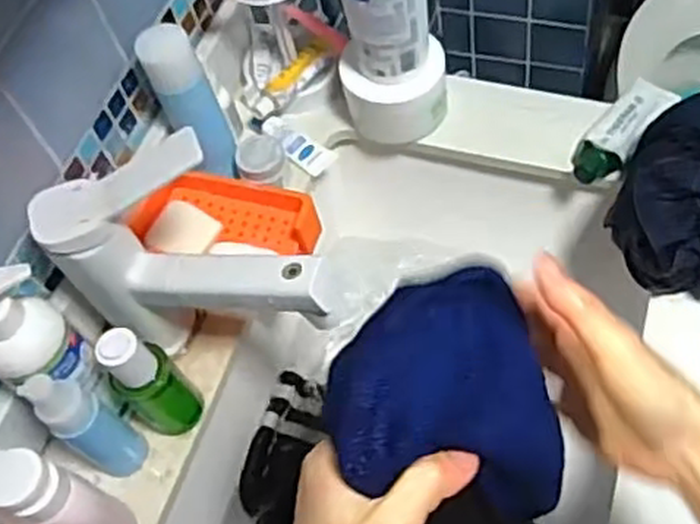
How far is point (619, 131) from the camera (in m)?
0.706
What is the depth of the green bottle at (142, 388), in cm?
56.2
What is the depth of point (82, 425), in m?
0.532
